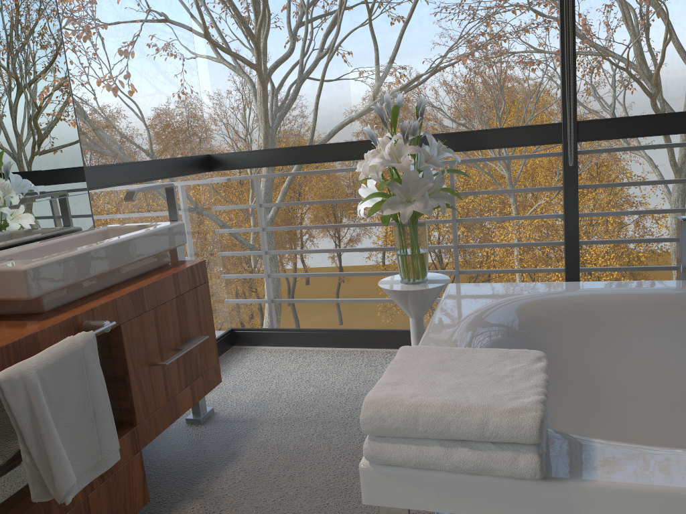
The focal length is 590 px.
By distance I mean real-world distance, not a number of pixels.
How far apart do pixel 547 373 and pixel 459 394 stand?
20 centimetres

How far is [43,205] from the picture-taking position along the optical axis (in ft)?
6.78

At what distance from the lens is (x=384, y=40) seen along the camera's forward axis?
16.0 ft

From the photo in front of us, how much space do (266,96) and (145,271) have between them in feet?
45.0

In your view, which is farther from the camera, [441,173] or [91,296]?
[441,173]

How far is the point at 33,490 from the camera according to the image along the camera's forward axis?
1344 millimetres

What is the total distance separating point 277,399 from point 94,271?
3.81 ft

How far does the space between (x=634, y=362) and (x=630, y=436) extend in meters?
0.24

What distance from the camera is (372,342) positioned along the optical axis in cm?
313

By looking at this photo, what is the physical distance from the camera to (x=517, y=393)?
3.43 ft

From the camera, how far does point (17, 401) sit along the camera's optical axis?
127cm

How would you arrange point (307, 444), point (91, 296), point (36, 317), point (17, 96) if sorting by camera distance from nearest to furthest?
point (36, 317)
point (91, 296)
point (17, 96)
point (307, 444)

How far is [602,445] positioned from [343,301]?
6.17 meters

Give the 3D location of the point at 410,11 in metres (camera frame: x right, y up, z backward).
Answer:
(1.58, 5.62, -13.93)

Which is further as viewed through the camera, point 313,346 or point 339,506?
point 313,346

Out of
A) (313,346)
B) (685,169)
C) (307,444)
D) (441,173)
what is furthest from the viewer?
(685,169)

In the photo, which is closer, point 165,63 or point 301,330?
point 301,330

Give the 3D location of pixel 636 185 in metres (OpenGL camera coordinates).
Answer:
(2.66, 0.60, -5.39)

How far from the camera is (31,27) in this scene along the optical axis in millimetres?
2040

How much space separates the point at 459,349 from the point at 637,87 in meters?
3.48

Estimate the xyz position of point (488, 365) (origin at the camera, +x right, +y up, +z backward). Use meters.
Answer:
(0.29, -0.23, -1.18)

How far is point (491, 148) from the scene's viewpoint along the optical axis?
2756mm

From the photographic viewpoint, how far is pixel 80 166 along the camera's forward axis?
2.24 meters
